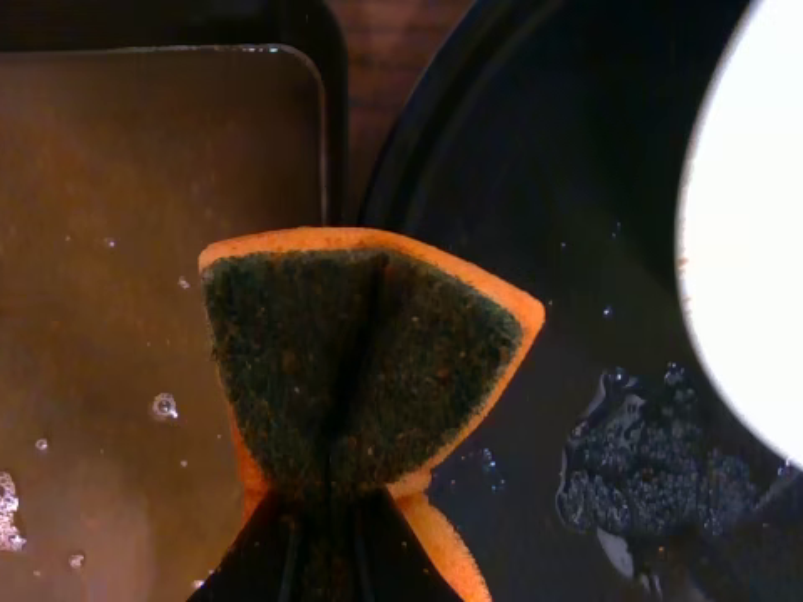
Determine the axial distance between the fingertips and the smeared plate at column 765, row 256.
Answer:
10.7 cm
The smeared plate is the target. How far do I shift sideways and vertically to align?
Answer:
right 15.6 cm and up 0.3 cm
